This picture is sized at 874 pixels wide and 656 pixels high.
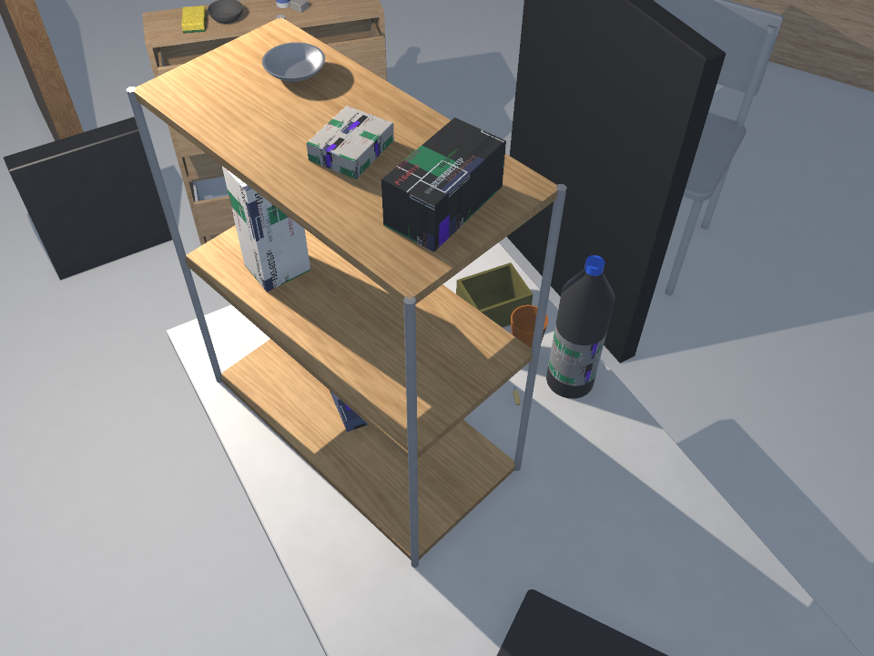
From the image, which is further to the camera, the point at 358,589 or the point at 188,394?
the point at 188,394

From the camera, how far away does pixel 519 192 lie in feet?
3.287

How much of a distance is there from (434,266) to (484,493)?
24.62 inches

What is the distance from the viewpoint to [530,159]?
2803mm

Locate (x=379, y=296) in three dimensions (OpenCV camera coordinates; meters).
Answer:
(-0.087, -0.047, 1.309)

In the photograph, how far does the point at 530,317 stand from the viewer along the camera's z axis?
1614 millimetres

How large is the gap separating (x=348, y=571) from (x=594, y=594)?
386 mm

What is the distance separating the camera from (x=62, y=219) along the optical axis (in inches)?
112.07

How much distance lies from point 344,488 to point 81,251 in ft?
6.331

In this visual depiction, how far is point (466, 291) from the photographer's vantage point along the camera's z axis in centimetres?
165.8

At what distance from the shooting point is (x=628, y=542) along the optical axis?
140.6 cm

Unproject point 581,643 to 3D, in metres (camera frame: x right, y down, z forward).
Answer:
(0.214, 0.467, 1.289)

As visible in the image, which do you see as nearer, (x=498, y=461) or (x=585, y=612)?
(x=585, y=612)

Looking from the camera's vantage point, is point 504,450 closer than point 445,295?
No

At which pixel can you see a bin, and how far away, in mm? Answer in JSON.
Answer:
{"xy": [495, 292], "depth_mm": 1747}

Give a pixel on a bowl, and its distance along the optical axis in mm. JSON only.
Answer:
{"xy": [293, 61], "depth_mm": 1158}

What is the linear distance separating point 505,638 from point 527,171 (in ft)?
2.290

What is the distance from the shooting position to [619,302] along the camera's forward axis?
2661mm

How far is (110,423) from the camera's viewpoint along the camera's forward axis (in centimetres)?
264.1
